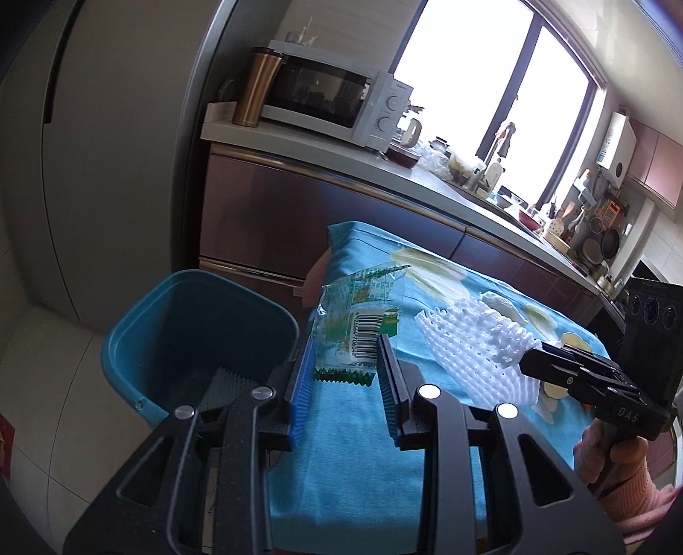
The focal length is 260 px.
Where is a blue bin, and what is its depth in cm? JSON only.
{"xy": [197, 324], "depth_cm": 33.3}
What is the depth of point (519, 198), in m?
1.30
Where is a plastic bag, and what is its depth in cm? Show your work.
Pixel: (359, 307)
Edge pixels: (316, 314), (398, 328)
Apparent span = √((398 − 316)² + (328 − 314)²) = 83 px
Real span ≈ 4.5 cm
Distance from the camera = focal length × real span ÷ apparent span = 260 × 4.5 ÷ 83 = 14.1 cm
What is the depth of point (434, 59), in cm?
89.2
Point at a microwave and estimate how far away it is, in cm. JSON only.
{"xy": [321, 91], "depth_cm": 60.2}
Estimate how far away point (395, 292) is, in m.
0.14
